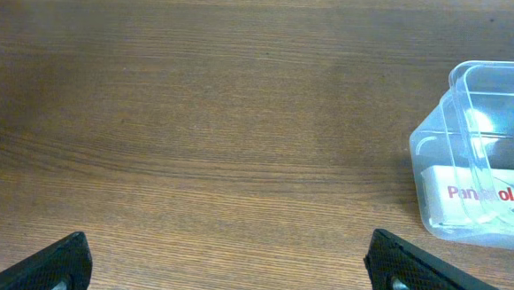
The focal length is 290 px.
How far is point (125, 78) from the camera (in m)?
0.370
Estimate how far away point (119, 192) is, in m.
0.302
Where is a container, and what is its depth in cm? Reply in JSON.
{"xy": [462, 140], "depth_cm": 21.1}
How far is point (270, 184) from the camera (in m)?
0.295
